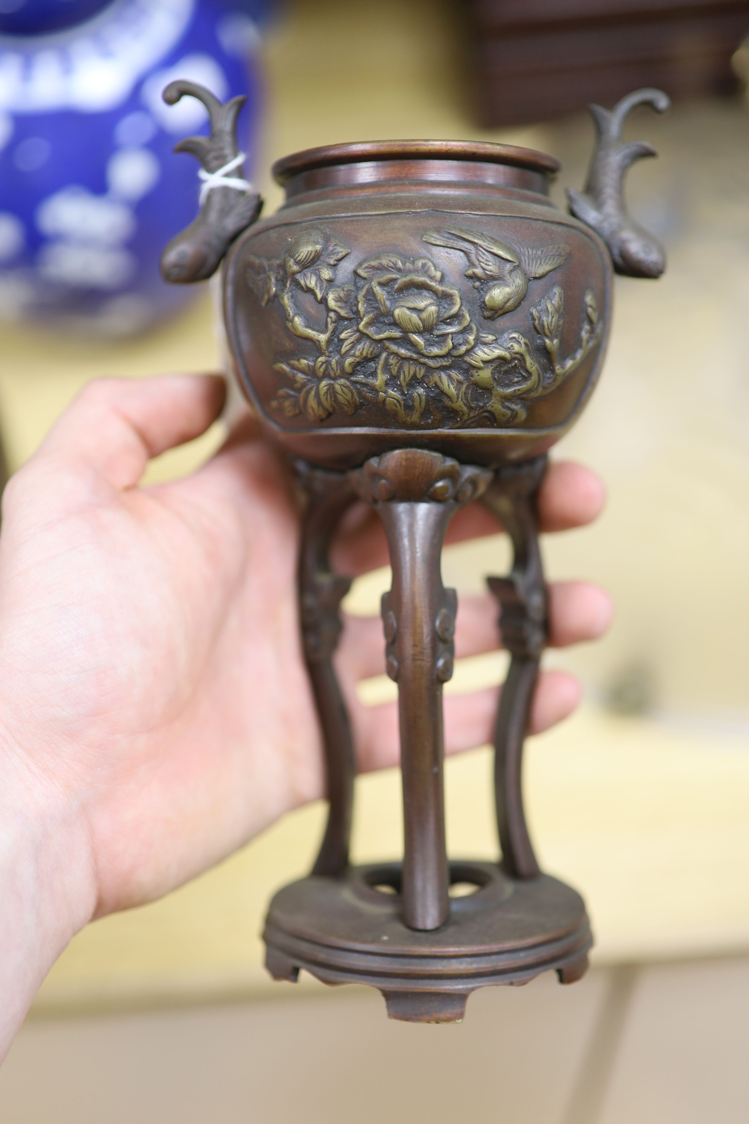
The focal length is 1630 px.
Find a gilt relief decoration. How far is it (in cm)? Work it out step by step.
Position in the image: (419, 333)
Edge pixels: (257, 296), (598, 340)
Size in the image = sqrt((598 - 257)^2 + (340 - 296)^2) = 344 px
Actual size: about 7.4 cm
Depth = focal length * actual size / size in the image = 1630 * 7.4 / 344 = 35.1 cm
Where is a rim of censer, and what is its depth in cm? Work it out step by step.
Position in the image: (413, 152)
Edge pixels: (276, 161), (553, 156)
Size in the image = sqrt((553 - 276)^2 + (161 - 156)^2) = 277 px
Actual size: about 6.1 cm
Depth = focal length * actual size / size in the image = 1630 * 6.1 / 277 = 35.9 cm
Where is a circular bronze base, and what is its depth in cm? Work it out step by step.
Position in the image: (431, 957)
Edge pixels: (265, 936), (591, 936)
Size in the image = 591 - 265 = 326 px
Actual size: about 7.4 cm
Depth = focal length * actual size / size in the image = 1630 * 7.4 / 326 = 37.0 cm
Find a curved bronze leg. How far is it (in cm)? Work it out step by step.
Position in the image: (419, 651)
Edge pixels: (412, 448), (426, 927)
Size in the image = sqrt((426 - 412)^2 + (927 - 448)^2) = 479 px
Actual size: about 10.9 cm
Depth = focal length * actual size / size in the image = 1630 * 10.9 / 479 = 37.1 cm
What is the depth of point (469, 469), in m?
0.372
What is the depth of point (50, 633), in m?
0.373
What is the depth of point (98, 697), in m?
0.377
